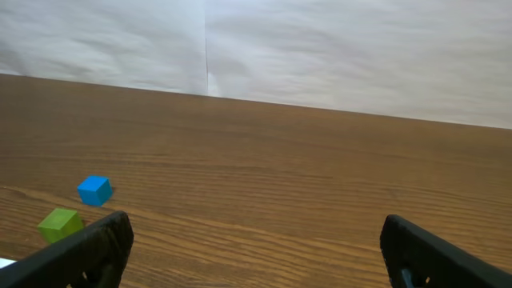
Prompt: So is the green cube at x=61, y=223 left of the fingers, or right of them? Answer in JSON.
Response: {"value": "left"}

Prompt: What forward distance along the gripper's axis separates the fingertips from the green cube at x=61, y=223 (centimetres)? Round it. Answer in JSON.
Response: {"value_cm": 12}

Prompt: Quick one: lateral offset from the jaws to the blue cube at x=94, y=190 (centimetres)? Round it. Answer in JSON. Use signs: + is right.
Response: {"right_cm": -20}

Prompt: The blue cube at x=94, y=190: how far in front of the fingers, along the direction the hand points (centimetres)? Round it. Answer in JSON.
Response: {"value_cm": 18}

